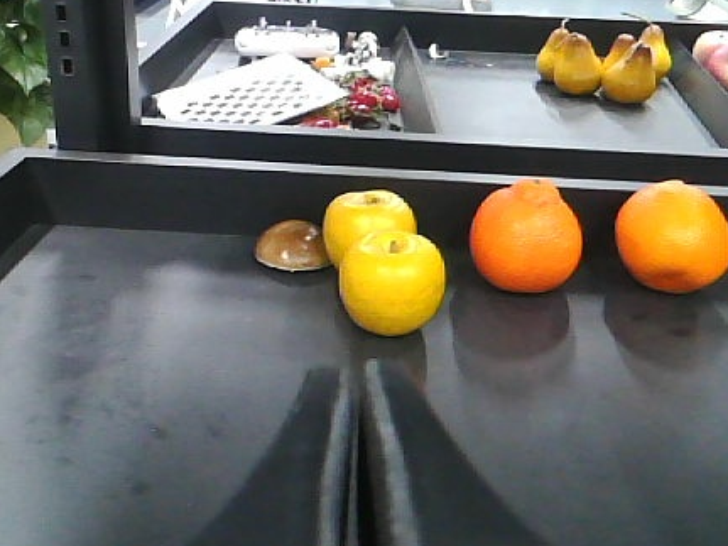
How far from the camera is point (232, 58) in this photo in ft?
4.601

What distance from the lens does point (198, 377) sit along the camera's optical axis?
58.9 cm

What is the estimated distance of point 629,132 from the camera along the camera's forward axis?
45.22 inches

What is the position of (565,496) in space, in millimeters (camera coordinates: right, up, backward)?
(117, -129, -500)

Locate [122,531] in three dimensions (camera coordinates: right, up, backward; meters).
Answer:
(-0.129, -0.138, -0.460)

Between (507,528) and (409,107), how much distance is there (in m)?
1.107

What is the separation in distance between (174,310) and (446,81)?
0.812 meters

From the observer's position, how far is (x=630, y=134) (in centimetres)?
114.1

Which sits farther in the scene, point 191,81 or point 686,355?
point 191,81

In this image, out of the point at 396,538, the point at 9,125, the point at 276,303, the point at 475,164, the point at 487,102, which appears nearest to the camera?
the point at 396,538

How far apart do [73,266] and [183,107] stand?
0.440m

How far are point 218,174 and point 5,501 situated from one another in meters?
0.382

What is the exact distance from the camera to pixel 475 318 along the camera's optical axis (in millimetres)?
683

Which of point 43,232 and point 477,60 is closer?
point 43,232

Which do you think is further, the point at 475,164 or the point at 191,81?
the point at 191,81

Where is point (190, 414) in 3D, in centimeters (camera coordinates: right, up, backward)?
(-11.3, -9.2, -55.0)

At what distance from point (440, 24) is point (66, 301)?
39.91 inches

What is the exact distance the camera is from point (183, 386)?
578 mm

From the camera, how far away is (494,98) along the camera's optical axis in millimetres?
1265

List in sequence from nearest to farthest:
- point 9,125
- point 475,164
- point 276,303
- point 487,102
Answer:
point 276,303
point 475,164
point 487,102
point 9,125

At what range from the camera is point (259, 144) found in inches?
34.99

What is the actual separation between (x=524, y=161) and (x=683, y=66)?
658 millimetres

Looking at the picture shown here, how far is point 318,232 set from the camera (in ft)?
2.494
